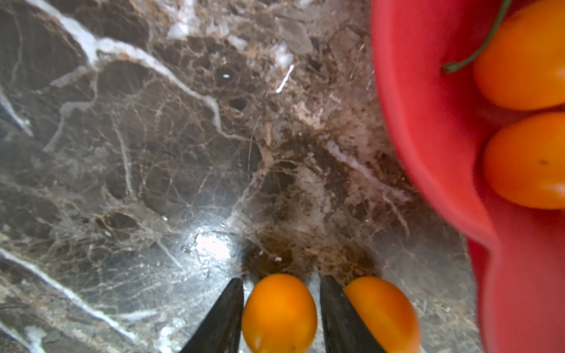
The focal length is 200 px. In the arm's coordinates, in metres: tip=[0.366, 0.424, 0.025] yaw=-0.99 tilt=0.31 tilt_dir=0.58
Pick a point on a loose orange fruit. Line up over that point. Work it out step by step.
Loose orange fruit: pixel (279, 314)
Where the gripper would land: (282, 288)
Offset right in the picture ~ -0.001 m
Offset up in the picture ~ 0.003 m
Picture right, in the arm's axes = (cos(yaw), sin(yaw)) = (cos(-0.99), sin(-0.99)) = (0.549, -0.836)
Picture up, in the arm's axes = (-sin(yaw), cos(yaw)) = (0.836, 0.549)
Move = offset right * picture right + offset up * picture up = -0.001 * (0.549, -0.836) + 0.003 * (0.836, 0.549) = (0.002, 0.002) m
Goal = tip + move = (0.366, 0.424) + (0.002, 0.002) = (0.368, 0.426) m
Length of the move = sqrt(0.002**2 + 0.002**2) = 0.003 m
Lined up before the move (within 0.02 m)? 0.003 < 0.02, so yes
